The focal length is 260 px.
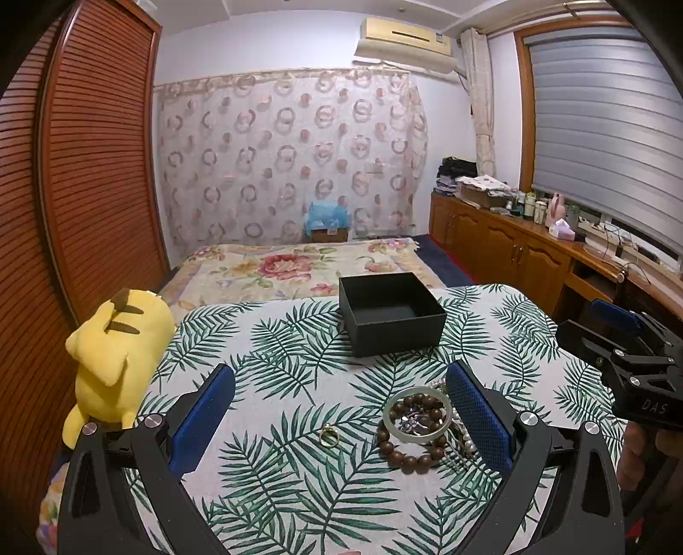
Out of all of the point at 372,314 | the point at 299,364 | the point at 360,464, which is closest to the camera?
the point at 360,464

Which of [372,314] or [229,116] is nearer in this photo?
[372,314]

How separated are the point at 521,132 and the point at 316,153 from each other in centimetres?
170.7

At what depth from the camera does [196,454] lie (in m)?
0.066

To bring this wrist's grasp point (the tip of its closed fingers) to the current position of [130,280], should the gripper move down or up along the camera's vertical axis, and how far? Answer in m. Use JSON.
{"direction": "up", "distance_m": 0.076}

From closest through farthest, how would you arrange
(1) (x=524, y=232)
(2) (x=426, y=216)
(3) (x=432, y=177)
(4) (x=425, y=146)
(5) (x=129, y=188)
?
(5) (x=129, y=188) < (1) (x=524, y=232) < (4) (x=425, y=146) < (3) (x=432, y=177) < (2) (x=426, y=216)

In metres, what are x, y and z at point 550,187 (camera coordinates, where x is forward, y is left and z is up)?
(1.357, -1.534, 0.755)

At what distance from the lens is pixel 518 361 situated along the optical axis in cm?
31.5

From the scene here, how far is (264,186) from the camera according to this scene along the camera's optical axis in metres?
1.971

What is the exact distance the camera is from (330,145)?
6.321ft

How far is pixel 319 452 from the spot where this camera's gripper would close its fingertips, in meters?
0.155

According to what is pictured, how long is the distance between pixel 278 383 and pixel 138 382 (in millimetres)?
401

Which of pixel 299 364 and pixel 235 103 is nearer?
pixel 299 364

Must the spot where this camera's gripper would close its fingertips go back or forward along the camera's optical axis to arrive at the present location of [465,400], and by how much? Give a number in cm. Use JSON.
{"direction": "back", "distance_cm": 4.2}

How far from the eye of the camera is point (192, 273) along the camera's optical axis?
1.127 metres

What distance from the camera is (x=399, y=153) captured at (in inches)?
78.93

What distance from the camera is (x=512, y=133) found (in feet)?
4.954

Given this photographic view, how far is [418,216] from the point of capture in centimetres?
233.1

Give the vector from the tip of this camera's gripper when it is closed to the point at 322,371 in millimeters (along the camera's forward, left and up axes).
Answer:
(191, 23, -68)

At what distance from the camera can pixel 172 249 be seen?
6.629 feet

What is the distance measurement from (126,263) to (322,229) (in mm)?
1490

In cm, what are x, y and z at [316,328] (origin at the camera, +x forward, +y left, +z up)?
(40.0, 3.7, -5.7)

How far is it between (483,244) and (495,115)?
48.91 inches

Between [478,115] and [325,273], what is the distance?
1.948 m

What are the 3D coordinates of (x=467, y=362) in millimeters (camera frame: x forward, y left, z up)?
(324, -174, -99)

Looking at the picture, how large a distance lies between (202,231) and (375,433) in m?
2.267
